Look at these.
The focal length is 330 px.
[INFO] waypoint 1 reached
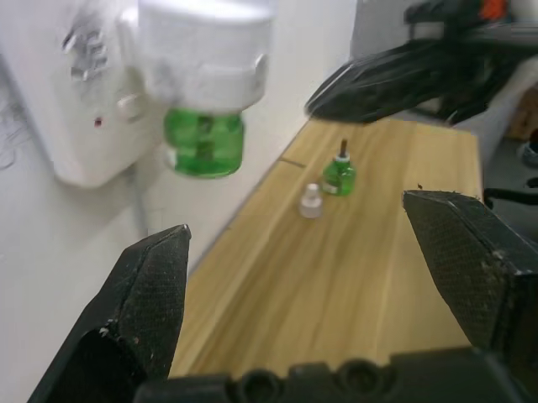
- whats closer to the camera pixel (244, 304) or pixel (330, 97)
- pixel (330, 97)
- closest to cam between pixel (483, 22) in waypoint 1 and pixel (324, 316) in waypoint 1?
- pixel (483, 22) in waypoint 1
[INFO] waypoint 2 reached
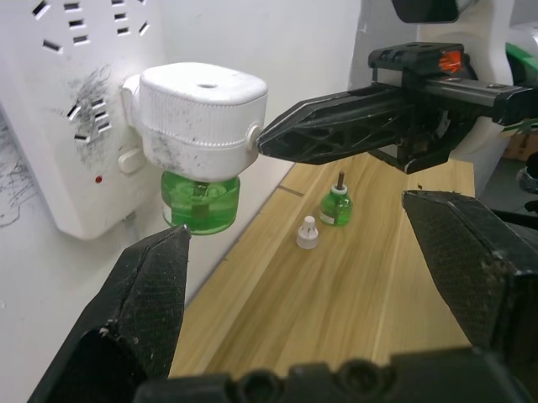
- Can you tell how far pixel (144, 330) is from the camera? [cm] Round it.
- about 7 cm
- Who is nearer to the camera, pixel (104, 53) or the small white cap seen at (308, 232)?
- pixel (104, 53)
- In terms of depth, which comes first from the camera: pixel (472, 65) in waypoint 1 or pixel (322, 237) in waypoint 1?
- pixel (472, 65) in waypoint 1
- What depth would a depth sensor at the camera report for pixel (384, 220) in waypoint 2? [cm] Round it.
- about 47 cm
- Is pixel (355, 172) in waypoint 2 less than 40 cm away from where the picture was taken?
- no
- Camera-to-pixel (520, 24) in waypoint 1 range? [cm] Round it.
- about 15 cm
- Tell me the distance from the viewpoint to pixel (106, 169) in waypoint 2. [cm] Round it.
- about 17 cm
